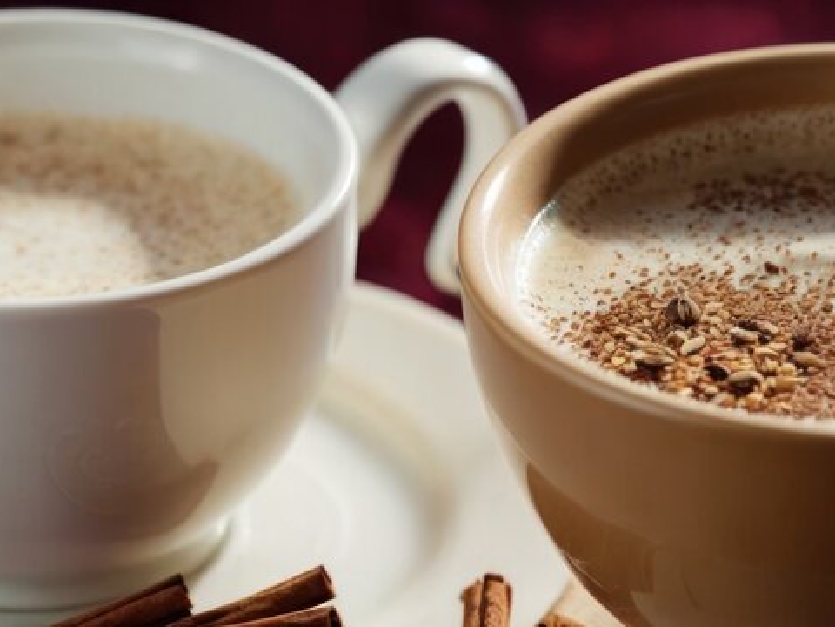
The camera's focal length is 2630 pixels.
object width the white cup handle at <409, 105> (mm) ... 26
